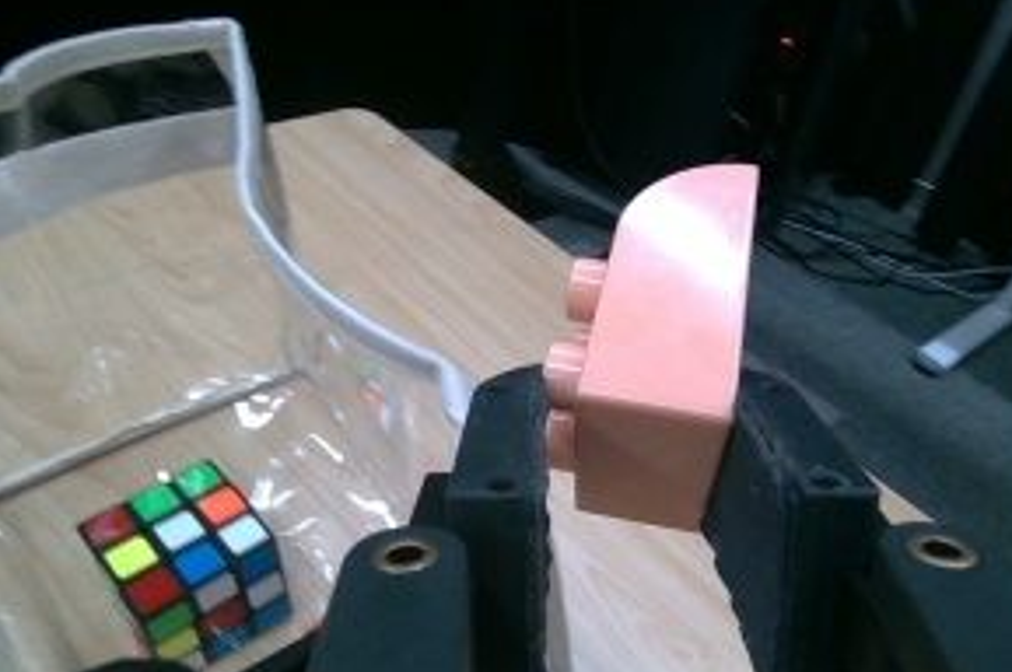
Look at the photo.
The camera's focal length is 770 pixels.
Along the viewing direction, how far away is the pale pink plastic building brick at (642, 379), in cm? 9.3 centimeters
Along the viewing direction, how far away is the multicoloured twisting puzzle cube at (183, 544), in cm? 29.4 centimeters
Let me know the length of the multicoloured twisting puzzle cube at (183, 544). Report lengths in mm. 76 millimeters
